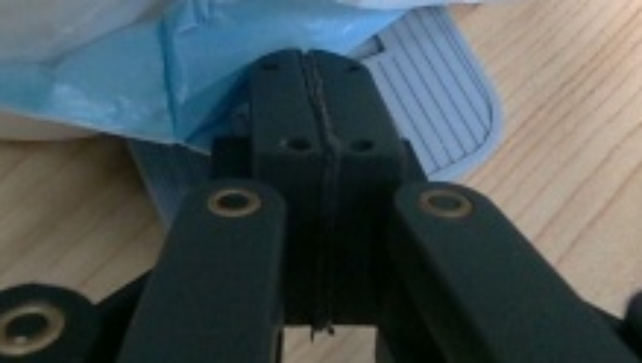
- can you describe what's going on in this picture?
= a black two-fingered gripper is closed in the middle of the view, over a pale wooden surface. behind it there's a light blue-grey flat piece with dark ridged lines and a rounded corner. some shiny blue plastic or film with a whitish part covers the upper left.
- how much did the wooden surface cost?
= i can't tell its price from a photo.
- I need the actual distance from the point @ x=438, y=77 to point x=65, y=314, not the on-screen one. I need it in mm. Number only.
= 84
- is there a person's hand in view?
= no, none visible
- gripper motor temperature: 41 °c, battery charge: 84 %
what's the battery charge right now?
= the battery charge is at 84 %.
